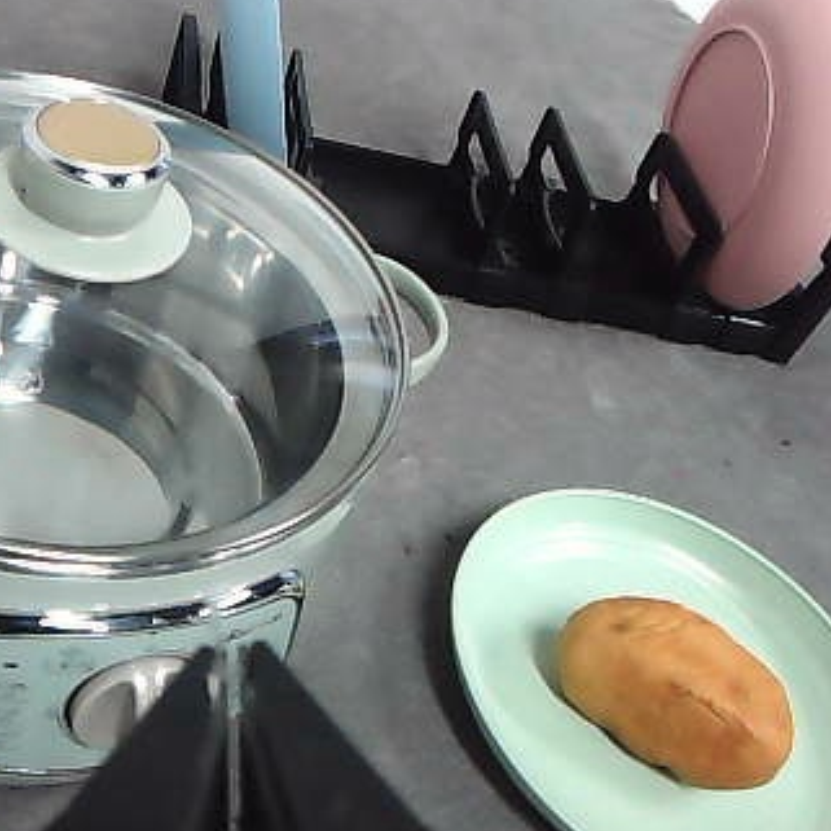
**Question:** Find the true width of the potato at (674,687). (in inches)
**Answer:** 2.5

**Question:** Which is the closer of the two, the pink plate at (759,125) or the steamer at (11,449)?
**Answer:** steamer

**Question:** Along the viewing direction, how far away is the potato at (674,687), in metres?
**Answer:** 0.463

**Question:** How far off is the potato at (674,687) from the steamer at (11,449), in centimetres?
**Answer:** 28.5

